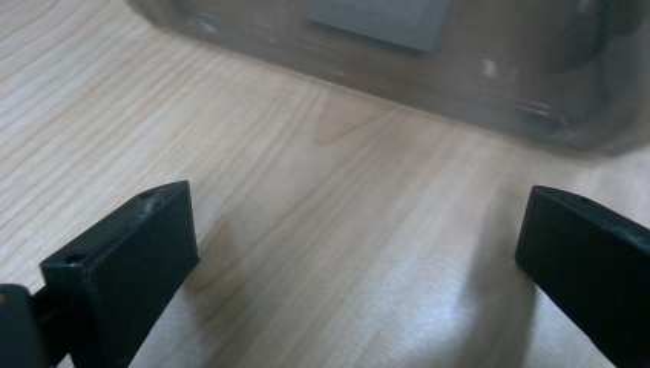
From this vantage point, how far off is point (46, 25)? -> 134 mm
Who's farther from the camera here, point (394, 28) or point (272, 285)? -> point (394, 28)
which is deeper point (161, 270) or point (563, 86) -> point (563, 86)
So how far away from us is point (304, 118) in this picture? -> 115 mm
